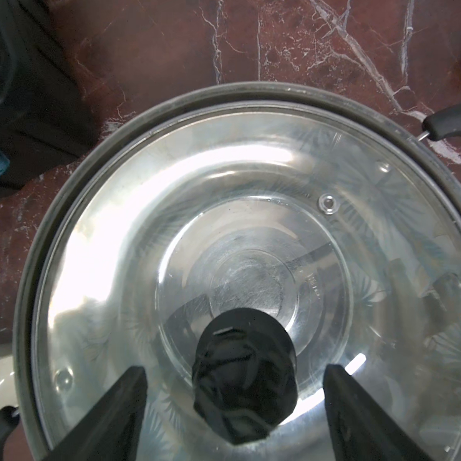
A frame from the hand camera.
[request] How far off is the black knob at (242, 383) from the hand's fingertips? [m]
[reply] 0.007 metres
